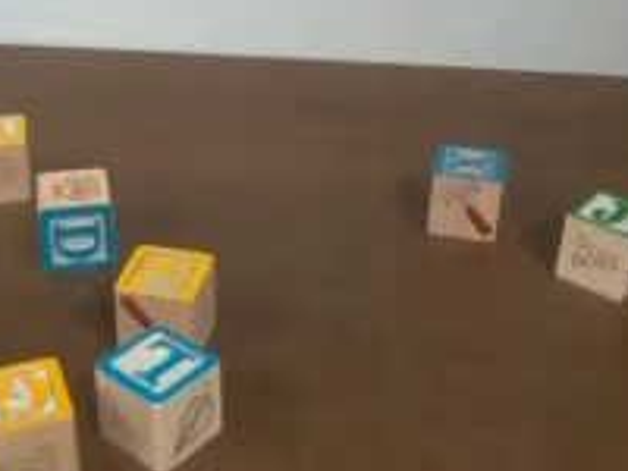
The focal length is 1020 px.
the surface at (98,466) depth value (centimetres): 33.8
camera-to-surface at (136,48) distance (centimetres): 63.8
the surface at (102,45) depth estimate (centimetres): 63.8
the surface at (111,312) distance from viewpoint (centimetres): 40.8
the surface at (211,108) distance to camera (centimetres): 57.0
depth of the surface at (271,434) (centimetres): 35.4
camera range to the surface at (529,171) (centimetres): 52.3
the surface at (98,466) distance from the surface at (136,48) (centimetres): 36.0
